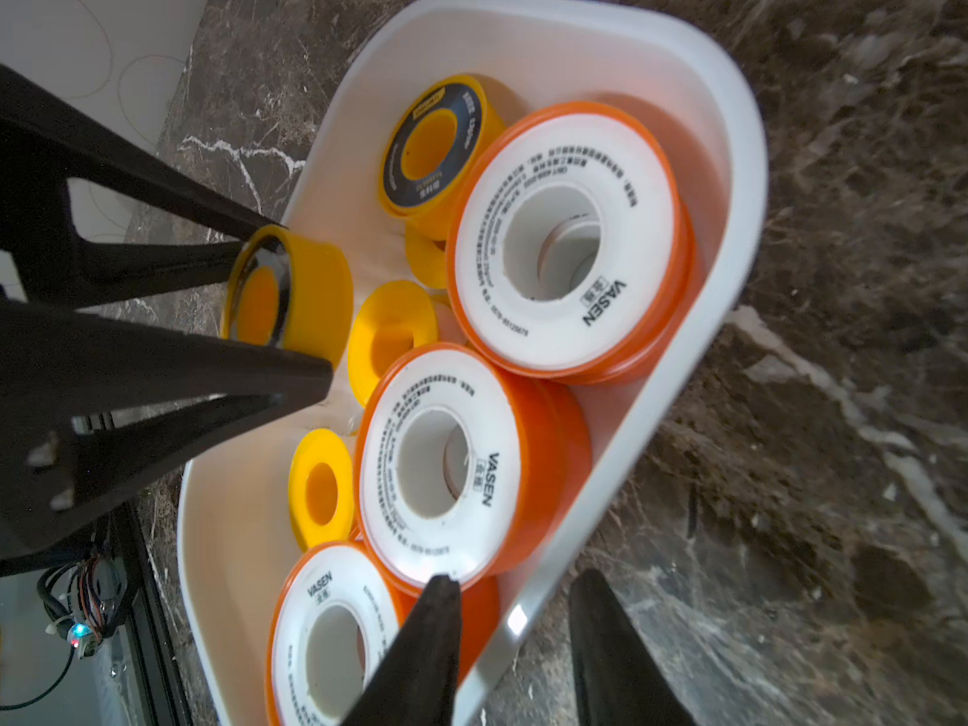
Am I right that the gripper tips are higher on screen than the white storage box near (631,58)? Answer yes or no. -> No.
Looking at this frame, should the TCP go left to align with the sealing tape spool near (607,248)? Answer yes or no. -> No.
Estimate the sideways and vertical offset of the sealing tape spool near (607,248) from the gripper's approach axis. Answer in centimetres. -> Right by 2.4cm / up by 6.4cm.
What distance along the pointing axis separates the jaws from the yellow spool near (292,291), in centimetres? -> About 5.7cm.
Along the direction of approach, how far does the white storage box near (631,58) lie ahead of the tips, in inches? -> About 2.3in.
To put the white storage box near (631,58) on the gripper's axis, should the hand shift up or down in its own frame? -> Up.
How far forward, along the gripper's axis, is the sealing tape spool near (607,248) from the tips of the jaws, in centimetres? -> About 4.6cm.
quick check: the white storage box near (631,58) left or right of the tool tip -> Right.
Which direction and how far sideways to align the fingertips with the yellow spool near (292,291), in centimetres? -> Left by 6.9cm.
